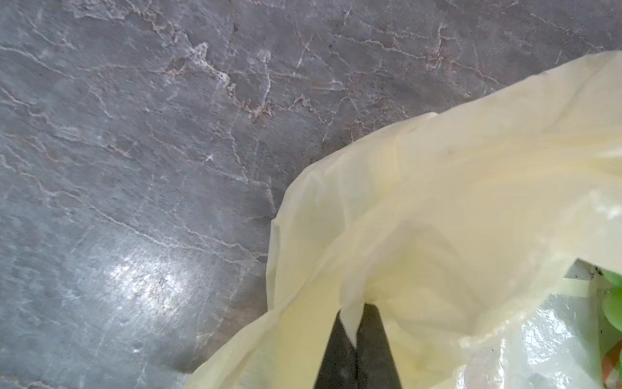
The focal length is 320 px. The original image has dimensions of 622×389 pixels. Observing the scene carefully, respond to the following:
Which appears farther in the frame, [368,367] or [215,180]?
[215,180]

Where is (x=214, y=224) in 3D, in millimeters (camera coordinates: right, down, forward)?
(-39, 11, 146)

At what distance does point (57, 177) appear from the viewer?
0.448 ft

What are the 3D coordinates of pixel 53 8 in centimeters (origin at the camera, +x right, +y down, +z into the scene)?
(-9.5, -6.6, 12.8)

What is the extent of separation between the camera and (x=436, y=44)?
0.146m

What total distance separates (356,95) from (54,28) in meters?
0.118

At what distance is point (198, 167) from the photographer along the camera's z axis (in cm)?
14.2

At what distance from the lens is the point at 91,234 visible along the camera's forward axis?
0.141 metres

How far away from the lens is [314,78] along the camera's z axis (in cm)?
14.2

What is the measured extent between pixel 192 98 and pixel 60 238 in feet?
0.223

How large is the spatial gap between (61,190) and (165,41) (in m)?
0.065

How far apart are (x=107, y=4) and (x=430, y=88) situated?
0.462ft

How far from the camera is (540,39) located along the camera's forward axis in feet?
0.501

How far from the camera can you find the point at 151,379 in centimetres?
15.1

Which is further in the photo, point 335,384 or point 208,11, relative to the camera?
point 208,11

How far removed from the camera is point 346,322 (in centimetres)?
9.0

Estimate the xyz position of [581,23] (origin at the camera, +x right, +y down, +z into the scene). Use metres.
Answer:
(0.156, -0.091, 0.154)

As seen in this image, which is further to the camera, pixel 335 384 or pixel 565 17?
pixel 565 17

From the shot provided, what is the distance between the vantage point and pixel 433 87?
14.9 centimetres

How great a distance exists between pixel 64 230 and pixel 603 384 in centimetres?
26.4

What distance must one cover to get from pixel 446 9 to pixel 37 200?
0.189m
